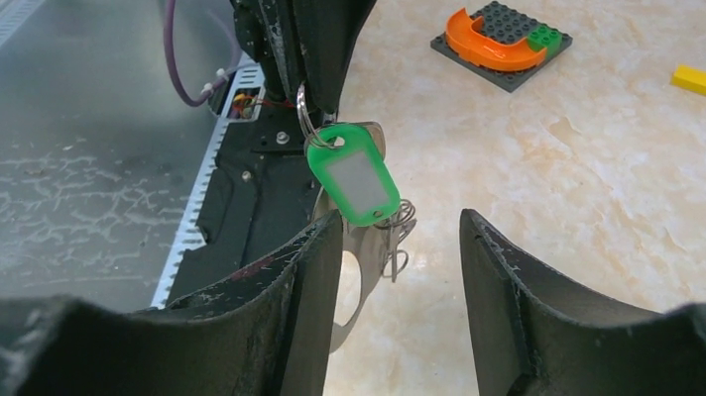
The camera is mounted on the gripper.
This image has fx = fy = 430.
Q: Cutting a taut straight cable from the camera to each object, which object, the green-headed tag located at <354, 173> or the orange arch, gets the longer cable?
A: the orange arch
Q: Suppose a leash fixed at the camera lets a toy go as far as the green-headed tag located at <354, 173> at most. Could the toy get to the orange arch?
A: no
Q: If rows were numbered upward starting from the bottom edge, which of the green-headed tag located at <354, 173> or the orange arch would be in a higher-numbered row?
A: the orange arch
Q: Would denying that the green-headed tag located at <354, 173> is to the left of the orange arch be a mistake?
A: yes
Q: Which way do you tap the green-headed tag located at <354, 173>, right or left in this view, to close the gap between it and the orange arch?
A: right
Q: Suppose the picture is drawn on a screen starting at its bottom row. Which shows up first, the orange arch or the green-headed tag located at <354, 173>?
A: the green-headed tag
